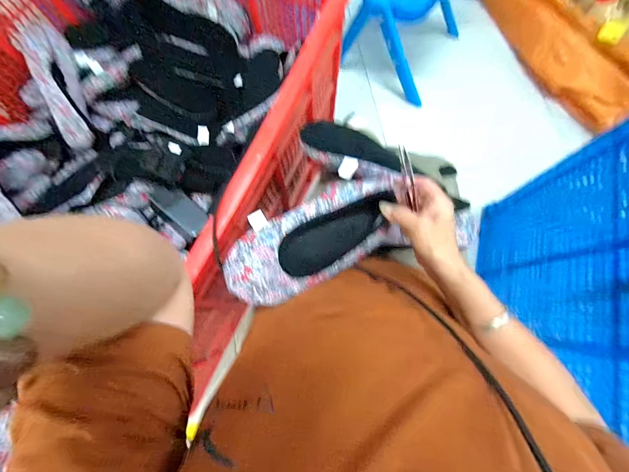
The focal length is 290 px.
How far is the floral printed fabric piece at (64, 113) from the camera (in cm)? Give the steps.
Opposite edges: (32, 22), (88, 148)
Real size across the line of sight ≈ 31.4 cm
Apparent size = √((88 − 32)² + (148 − 22)²) = 138 px
Depth = focal length × real size / apparent size = 290 × 31.4 / 138 = 66.0 cm
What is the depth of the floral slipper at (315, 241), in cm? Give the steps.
Opposite edges: (224, 278), (397, 199)
Real size across the line of sight ≈ 25.1 cm
Apparent size = √((397 − 224)² + (278 − 199)²) = 190 px
Depth = focal length × real size / apparent size = 290 × 25.1 / 190 = 38.3 cm
